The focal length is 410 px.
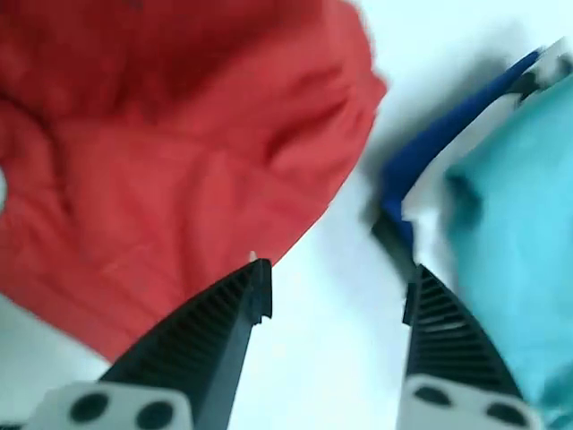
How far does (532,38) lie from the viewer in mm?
264

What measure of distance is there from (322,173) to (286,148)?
0.03m

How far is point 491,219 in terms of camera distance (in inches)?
7.20

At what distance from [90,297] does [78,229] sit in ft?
0.11

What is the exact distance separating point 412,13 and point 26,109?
214mm

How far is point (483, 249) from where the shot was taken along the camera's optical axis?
188mm

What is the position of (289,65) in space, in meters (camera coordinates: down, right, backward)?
(-0.076, 0.004, -0.216)

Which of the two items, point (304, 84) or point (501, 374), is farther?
point (304, 84)

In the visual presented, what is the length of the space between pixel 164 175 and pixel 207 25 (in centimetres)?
8.0

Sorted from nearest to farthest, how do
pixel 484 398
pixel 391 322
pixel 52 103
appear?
1. pixel 484 398
2. pixel 52 103
3. pixel 391 322

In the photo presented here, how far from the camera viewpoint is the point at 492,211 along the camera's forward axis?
0.597ft

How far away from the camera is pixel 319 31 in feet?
0.71

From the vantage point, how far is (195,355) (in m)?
0.09

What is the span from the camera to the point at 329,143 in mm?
225

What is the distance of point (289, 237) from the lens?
0.23m

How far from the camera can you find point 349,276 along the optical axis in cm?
24.3

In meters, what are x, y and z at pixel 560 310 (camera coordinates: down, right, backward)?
(0.054, 0.149, -0.217)

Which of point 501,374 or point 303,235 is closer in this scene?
point 501,374

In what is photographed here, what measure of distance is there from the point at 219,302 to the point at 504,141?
0.16 m

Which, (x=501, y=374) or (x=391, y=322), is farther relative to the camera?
(x=391, y=322)

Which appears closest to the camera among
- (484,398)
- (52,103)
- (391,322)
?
(484,398)

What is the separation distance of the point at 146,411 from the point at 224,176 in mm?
156

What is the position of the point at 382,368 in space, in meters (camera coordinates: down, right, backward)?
(0.099, 0.063, -0.253)
